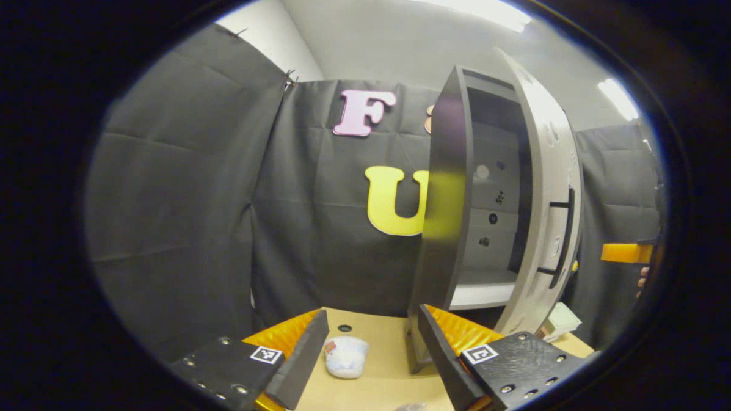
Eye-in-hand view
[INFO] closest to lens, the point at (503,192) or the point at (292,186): The point at (503,192).
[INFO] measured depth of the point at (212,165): 56.7 centimeters.
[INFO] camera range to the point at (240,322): 61.5 centimeters.
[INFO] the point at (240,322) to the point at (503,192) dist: 130.7 centimeters.
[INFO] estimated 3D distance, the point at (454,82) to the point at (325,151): 64.5 centimeters.
